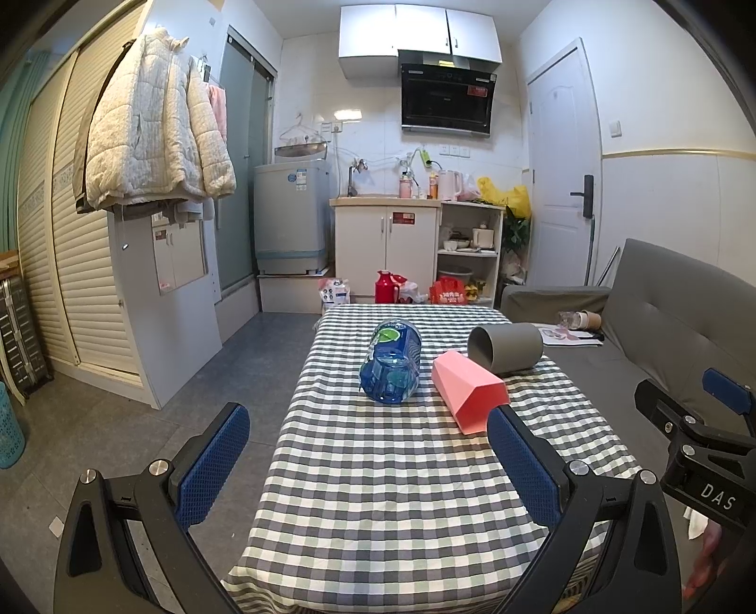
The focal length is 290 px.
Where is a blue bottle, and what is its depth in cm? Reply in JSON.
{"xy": [390, 371], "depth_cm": 31.4}
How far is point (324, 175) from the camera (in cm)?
184.5
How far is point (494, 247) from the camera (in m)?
1.967
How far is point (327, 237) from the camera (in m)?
1.997
